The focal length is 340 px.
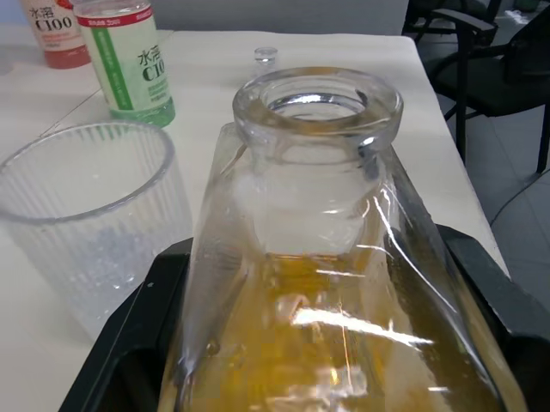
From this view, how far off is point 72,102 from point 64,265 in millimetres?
327

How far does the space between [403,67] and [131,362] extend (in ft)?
1.564

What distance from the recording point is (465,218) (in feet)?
0.760

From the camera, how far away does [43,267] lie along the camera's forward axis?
0.125 metres

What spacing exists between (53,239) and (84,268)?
0.63 inches

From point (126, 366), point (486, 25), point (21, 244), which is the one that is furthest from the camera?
point (486, 25)

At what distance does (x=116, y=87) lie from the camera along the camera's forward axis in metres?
0.296

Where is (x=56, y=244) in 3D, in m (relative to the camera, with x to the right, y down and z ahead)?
(-0.073, 0.013, 0.113)

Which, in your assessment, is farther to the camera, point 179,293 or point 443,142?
point 443,142

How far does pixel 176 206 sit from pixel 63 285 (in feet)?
0.172

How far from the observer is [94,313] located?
5.61 inches

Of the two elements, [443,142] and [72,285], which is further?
[443,142]

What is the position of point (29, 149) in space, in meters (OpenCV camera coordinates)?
(-0.102, -0.024, 0.141)

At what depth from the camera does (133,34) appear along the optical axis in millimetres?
277

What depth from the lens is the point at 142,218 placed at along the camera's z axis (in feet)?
0.406

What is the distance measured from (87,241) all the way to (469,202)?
0.797 ft

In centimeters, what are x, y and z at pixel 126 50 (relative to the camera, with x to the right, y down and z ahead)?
(-12.2, -13.0, 27.9)

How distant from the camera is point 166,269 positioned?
0.065 meters

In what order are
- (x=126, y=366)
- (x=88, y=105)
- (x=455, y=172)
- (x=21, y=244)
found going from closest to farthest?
(x=126, y=366), (x=21, y=244), (x=455, y=172), (x=88, y=105)

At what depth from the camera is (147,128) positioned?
0.492 ft

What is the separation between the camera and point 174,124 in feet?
1.107

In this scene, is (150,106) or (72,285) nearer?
(72,285)
